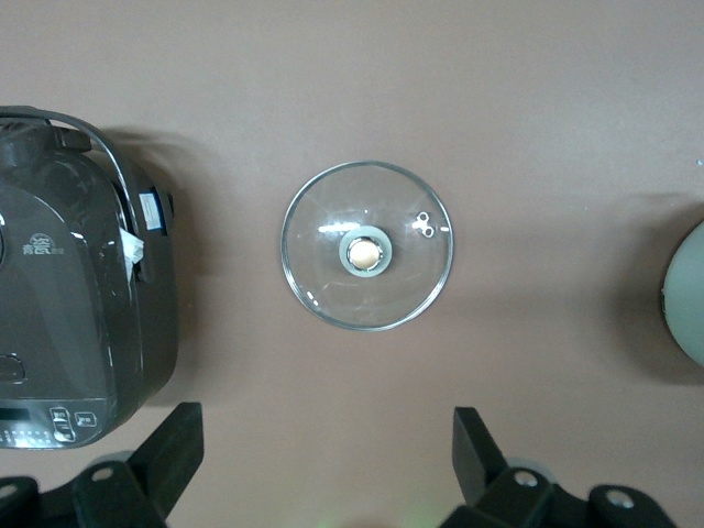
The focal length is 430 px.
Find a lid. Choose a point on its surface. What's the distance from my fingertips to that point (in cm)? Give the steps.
Where the fingertips would meet: at (328, 429), depth: about 16.4 cm
Lid: at (367, 235), depth: about 55.7 cm
Ahead = object depth - fingertip depth = 55.7 - 16.4 = 39.3 cm
Right of the fingertips: about 2.7 cm
Down from the fingertips: about -10.5 cm
Straight-line distance = sqrt(ahead^2 + right^2 + down^2) = sqrt(39.3^2 + 2.7^2 + (-10.5)^2) = 40.8 cm
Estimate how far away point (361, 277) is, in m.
0.61
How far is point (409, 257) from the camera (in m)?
0.60
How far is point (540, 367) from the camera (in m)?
0.62
